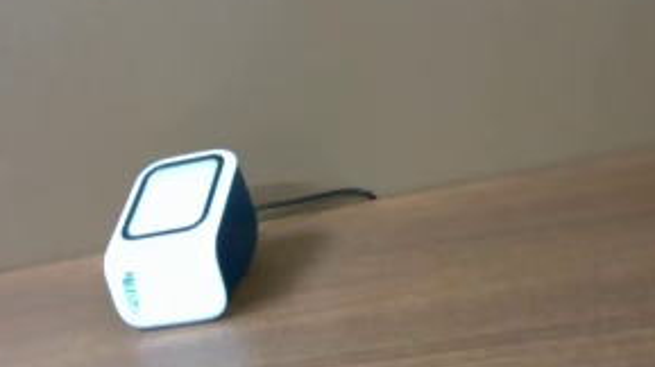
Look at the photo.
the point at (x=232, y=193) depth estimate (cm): 56
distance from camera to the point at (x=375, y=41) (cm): 59
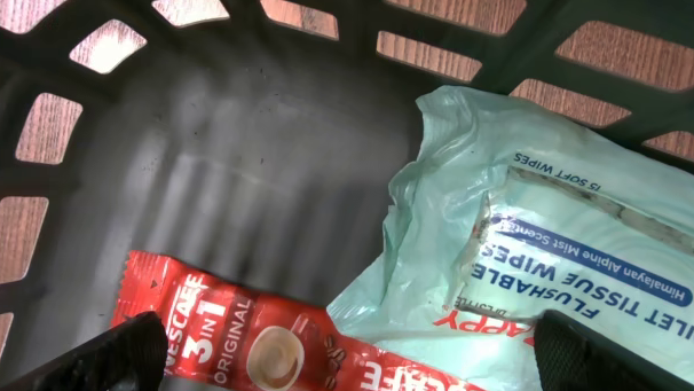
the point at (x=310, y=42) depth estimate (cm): 11
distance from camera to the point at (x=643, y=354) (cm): 9
